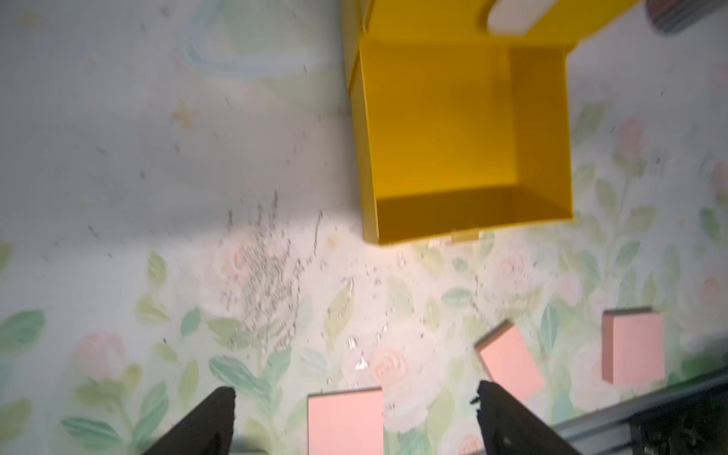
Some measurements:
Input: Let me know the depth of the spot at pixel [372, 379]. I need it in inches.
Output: about 10.6 in
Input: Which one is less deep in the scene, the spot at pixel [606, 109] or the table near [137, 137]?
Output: the table near [137, 137]
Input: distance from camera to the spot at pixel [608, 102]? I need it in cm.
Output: about 31.9 cm
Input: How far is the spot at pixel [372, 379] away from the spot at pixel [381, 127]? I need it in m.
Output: about 0.248 m
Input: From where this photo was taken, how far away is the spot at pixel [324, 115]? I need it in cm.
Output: about 26.0 cm
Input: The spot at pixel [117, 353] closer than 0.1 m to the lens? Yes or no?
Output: no
